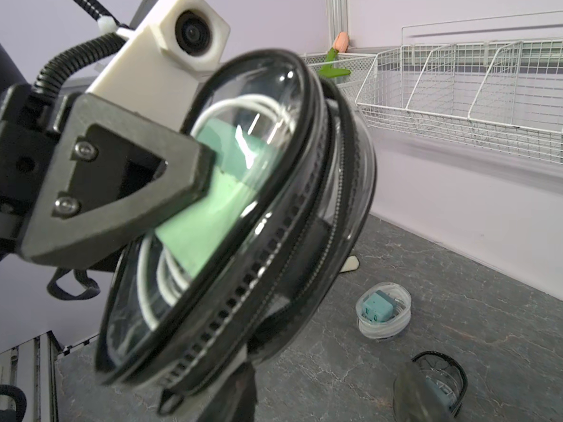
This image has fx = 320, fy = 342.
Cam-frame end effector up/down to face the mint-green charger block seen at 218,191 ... up
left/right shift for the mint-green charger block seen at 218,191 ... 31 mm to the left
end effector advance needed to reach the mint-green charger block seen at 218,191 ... 21 mm
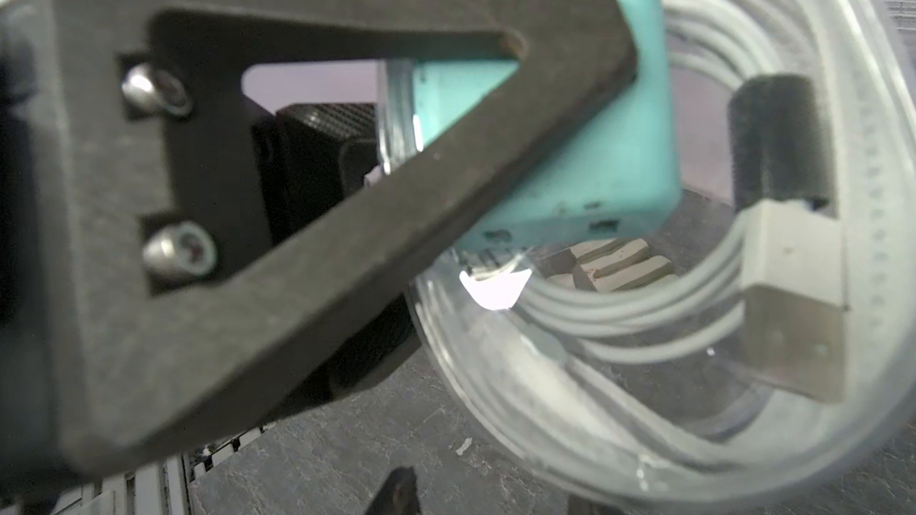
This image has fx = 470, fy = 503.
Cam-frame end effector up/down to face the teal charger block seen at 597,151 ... up
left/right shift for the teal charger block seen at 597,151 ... 17 mm to the right
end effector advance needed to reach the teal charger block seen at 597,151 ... 11 mm
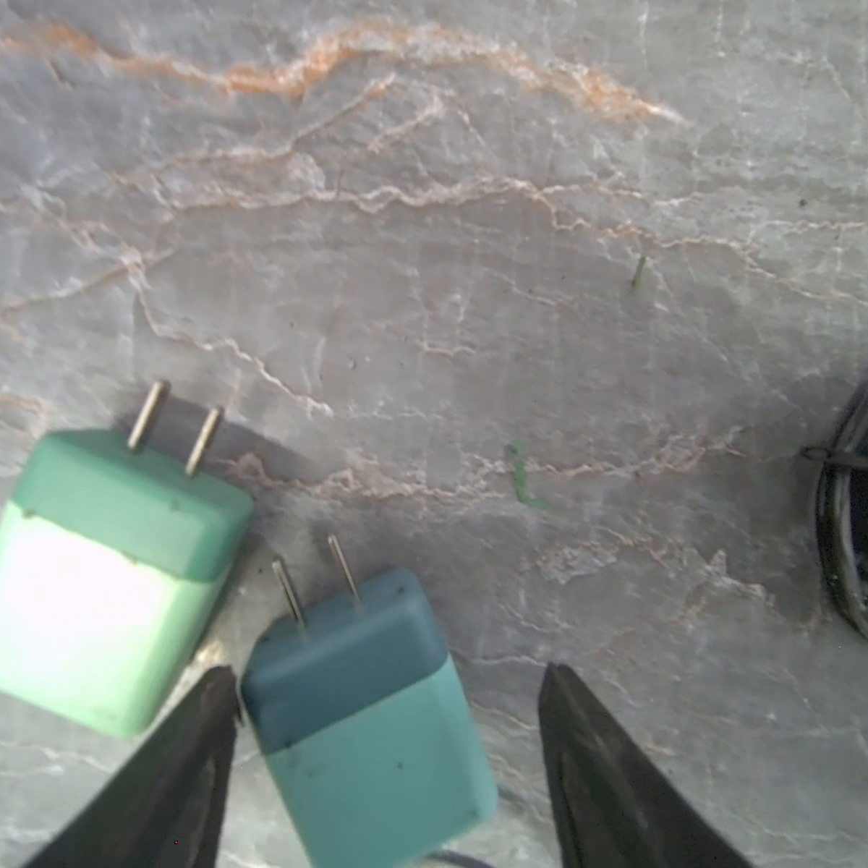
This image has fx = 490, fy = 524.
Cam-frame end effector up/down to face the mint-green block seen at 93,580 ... up
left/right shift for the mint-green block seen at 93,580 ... 56 mm to the left
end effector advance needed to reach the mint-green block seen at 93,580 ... 7 mm
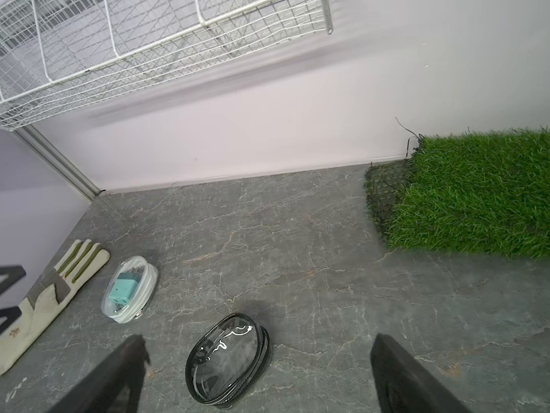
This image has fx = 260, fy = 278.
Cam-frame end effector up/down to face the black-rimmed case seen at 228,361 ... down
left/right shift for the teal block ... 229 mm to the left
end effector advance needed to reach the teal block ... 276 mm
